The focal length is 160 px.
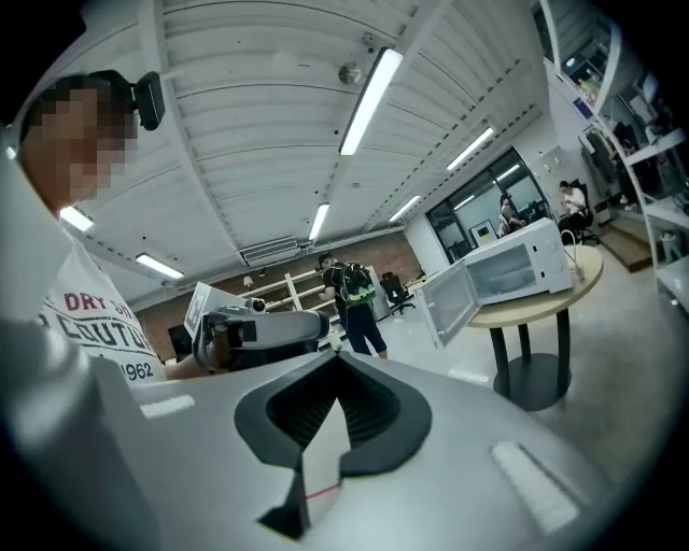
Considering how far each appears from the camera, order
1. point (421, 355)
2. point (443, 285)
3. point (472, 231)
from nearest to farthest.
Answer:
point (443, 285) → point (421, 355) → point (472, 231)

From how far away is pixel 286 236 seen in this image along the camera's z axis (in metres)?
4.199

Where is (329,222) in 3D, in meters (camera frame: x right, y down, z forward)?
(-0.320, -1.434, 4.412)

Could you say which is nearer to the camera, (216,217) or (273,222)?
(216,217)

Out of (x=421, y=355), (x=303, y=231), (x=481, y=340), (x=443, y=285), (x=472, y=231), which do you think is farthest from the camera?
(x=303, y=231)

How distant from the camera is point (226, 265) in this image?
382.7cm

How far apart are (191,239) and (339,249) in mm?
3963

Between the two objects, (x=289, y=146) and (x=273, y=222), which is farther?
(x=273, y=222)

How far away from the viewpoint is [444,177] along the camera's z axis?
4017 mm

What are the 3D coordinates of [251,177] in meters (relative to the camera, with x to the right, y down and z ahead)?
(-1.314, -1.411, 1.995)

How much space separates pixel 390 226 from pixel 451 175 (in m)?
2.673

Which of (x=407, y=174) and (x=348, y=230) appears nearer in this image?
(x=407, y=174)

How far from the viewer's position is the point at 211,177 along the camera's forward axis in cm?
163.2

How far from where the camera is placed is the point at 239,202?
2365 millimetres

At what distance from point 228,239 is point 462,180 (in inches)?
269.25

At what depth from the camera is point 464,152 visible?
8.053 feet

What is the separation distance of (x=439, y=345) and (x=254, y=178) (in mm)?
2817

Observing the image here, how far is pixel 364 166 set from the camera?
273.3 cm

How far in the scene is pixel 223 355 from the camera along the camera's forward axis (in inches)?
6.13

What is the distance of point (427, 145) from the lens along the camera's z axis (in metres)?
2.573

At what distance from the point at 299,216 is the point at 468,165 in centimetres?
533.5

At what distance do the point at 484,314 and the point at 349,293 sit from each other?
1.172m

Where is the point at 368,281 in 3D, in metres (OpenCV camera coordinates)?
(0.282, 0.082, 1.662)
